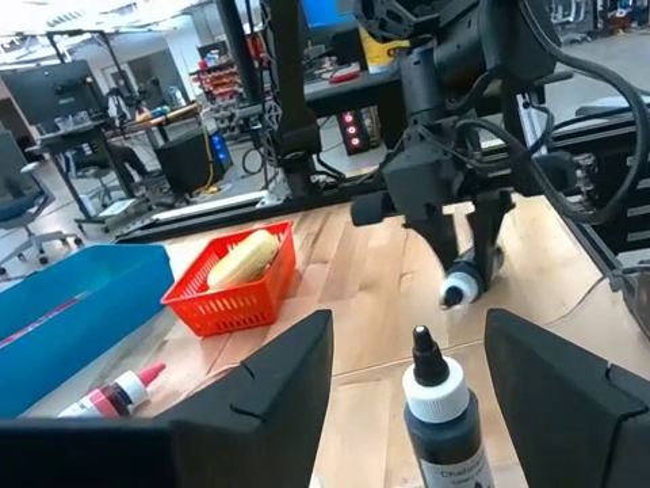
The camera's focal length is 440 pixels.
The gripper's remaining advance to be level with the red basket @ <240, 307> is 297 mm.
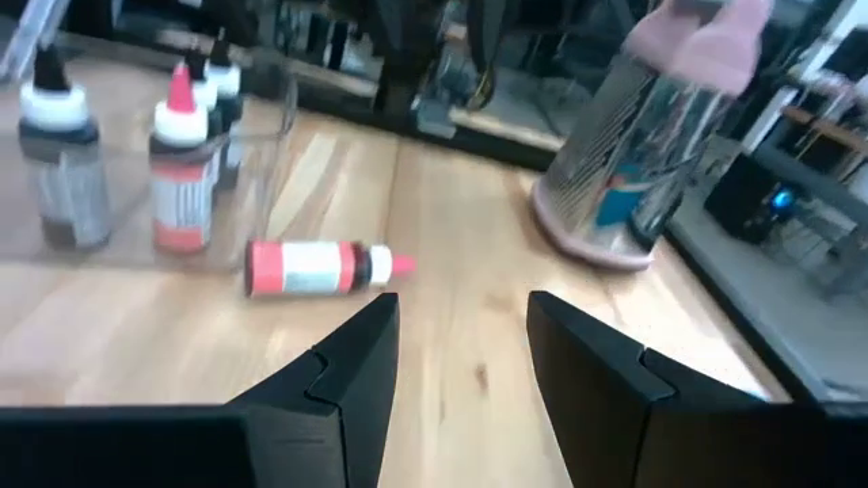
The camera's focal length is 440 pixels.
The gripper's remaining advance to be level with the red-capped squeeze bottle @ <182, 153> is 140 mm.
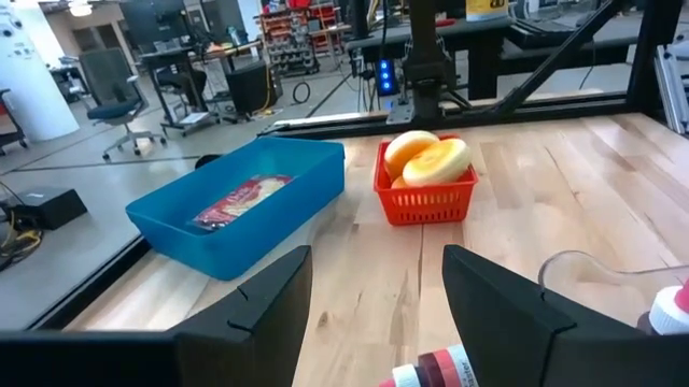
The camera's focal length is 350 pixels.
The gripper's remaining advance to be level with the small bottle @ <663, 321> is 29 mm.
